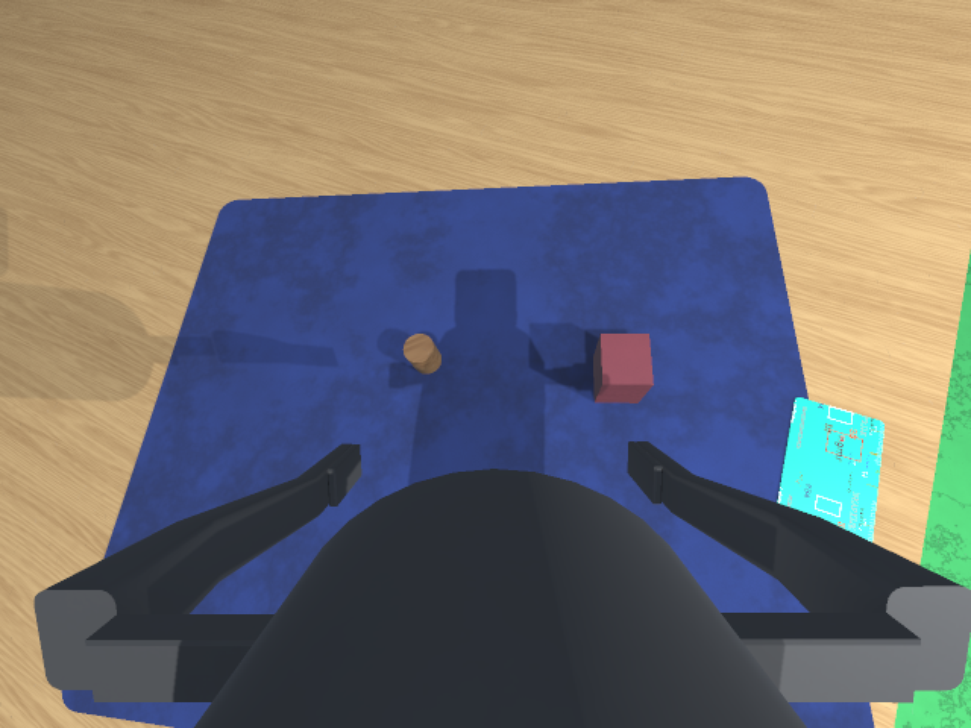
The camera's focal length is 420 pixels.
Which horizontal and vertical shift centers the end effector on the block in meters? Reply in plain English.
Answer: The move is 0.083 meters to the right and 0.013 meters up.
In 3D, how far are the fingertips from the card in meters? Reply in plain English.
Answer: I'd put it at 0.262 meters.
which direction should the robot hand go, and how much, to face the cylinder straight on
Give it in meters. Reply in plain English.
Answer: Correction is 0.052 meters to the left and 0.017 meters up.
Relative to the TCP, is the surface at <569, 173> off to the right?
Answer: yes
Sideways, where's the surface at <26, 724> compared to the fingertips in meters? Reply in plain English.
Answer: It's 0.318 meters to the left.
